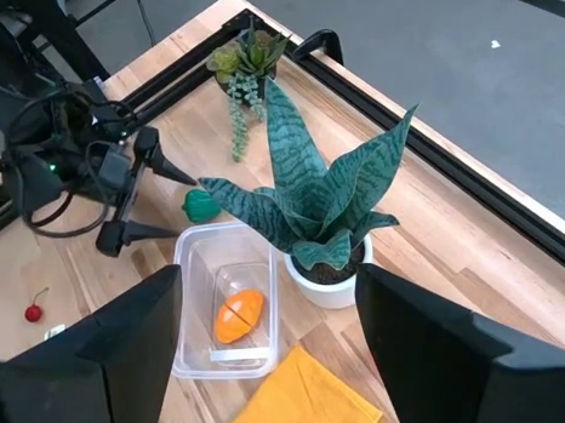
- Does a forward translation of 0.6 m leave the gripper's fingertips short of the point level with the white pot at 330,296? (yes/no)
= no
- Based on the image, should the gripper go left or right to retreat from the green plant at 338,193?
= left
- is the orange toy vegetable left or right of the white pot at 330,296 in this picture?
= left
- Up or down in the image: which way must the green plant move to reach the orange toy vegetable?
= down
